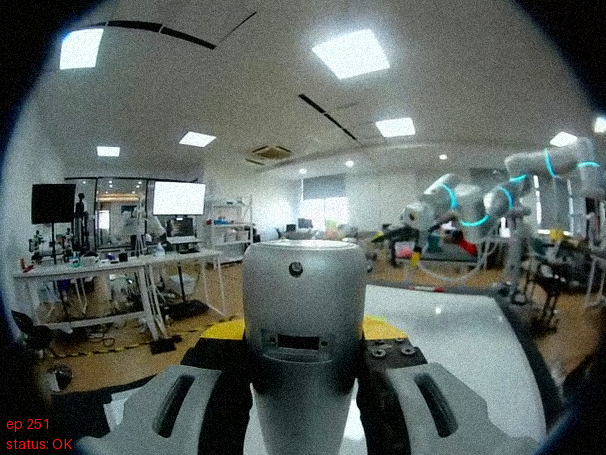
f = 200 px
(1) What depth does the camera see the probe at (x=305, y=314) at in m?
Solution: 0.07
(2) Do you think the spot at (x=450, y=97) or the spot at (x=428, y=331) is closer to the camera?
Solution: spot at (x=428, y=331)
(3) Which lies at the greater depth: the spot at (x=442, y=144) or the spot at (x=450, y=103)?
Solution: spot at (x=442, y=144)
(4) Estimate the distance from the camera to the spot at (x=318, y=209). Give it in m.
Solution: 5.75
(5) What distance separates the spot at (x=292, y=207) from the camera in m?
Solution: 6.30
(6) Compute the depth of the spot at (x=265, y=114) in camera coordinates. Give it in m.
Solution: 2.55
